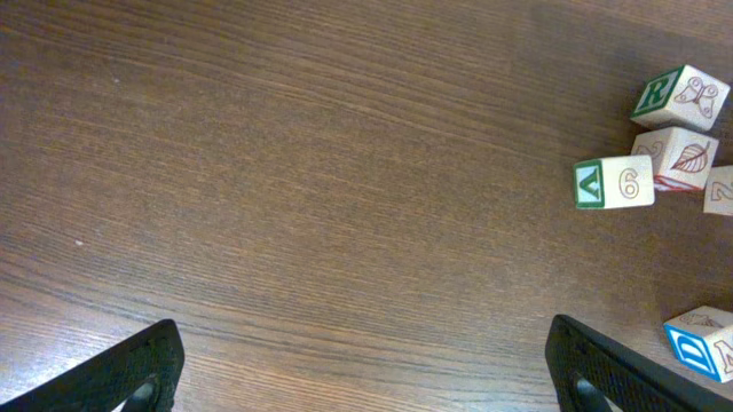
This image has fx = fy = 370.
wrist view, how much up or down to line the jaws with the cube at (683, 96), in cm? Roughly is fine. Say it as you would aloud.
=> up: three centimetres
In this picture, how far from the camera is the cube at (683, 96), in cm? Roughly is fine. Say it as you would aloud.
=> twenty-two centimetres
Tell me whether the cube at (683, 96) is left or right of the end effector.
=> right
